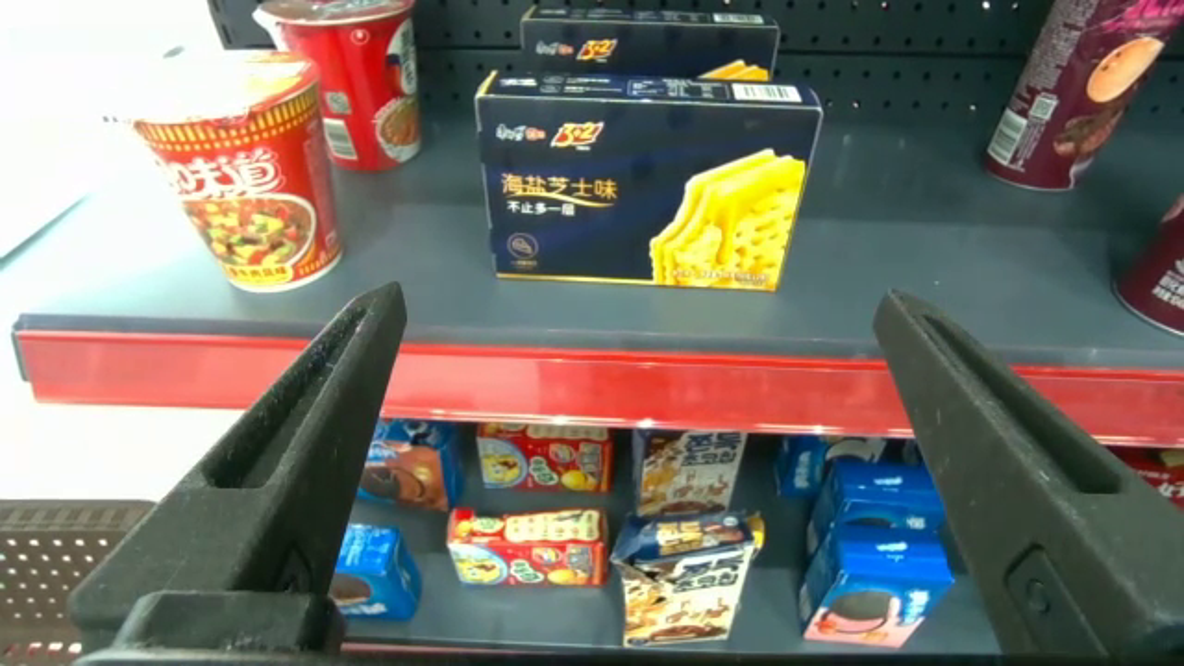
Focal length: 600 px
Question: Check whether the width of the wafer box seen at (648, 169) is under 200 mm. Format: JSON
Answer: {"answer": true}

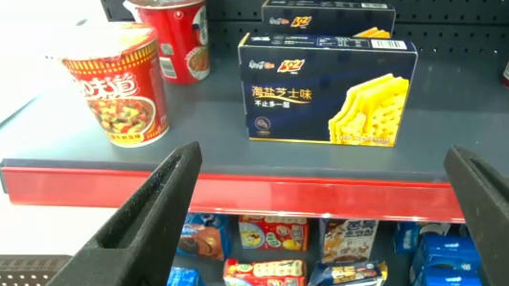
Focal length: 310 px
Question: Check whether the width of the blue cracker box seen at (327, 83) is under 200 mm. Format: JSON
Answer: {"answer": true}

